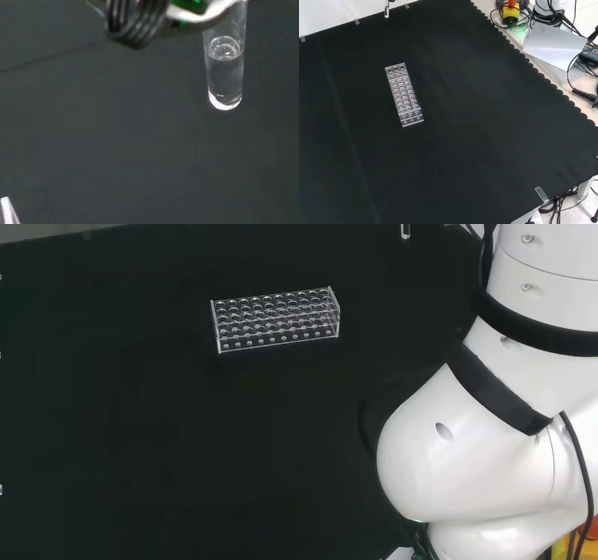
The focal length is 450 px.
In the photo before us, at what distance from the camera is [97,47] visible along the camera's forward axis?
1.811ft

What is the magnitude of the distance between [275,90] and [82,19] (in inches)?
10.07

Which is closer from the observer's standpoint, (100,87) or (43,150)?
(43,150)

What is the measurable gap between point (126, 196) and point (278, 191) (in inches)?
5.73

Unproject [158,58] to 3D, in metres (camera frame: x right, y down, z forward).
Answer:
(0.011, -0.064, 0.545)

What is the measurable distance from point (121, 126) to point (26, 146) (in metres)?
0.097

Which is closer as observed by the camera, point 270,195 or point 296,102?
point 270,195

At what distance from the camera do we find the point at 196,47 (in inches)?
22.06

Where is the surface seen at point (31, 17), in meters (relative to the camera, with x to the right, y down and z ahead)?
(-0.147, -0.119, 0.581)

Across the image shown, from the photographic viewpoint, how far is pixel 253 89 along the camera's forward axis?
52.0cm

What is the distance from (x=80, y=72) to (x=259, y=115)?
20.7 centimetres

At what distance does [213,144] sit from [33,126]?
186 mm

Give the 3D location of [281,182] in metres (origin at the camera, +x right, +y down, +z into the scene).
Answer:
(0.128, 0.069, 0.440)

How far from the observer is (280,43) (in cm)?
57.2

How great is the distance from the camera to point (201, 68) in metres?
0.537

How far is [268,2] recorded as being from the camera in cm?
62.5

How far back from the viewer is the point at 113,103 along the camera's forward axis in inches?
19.54

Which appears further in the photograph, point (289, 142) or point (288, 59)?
point (288, 59)

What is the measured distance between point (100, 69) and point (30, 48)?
3.48 inches

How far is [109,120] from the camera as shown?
0.481 meters

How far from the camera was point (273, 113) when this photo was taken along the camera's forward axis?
497 mm
